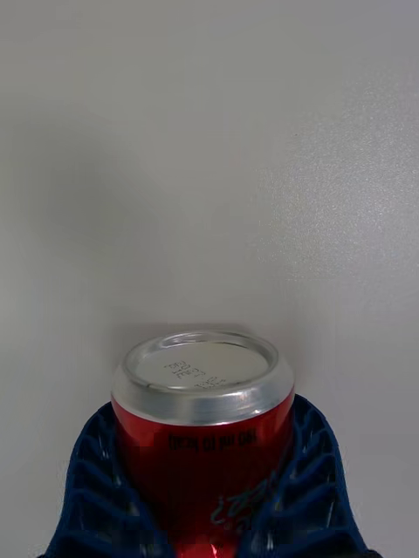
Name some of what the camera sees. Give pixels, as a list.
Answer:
- red can (202, 436)

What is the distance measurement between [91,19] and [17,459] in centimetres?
16.9

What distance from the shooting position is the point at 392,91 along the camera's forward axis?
0.11 m

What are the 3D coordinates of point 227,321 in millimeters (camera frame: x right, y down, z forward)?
(7, 15, 127)

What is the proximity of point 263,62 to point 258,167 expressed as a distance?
0.03m

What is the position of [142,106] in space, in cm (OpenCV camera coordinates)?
(-2.2, -5.9, 11.6)

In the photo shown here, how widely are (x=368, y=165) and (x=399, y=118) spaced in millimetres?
17

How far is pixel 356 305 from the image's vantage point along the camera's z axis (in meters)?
0.12

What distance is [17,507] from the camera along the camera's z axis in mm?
146

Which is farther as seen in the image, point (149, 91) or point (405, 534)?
point (405, 534)

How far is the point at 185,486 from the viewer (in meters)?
0.09

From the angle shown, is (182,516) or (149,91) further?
(149,91)

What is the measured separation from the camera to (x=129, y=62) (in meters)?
0.11

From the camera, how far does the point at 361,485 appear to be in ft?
0.44

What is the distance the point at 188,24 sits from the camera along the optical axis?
0.365 feet

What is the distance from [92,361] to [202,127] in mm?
95

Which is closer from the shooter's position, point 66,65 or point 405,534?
point 66,65

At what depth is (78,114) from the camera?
0.387 ft
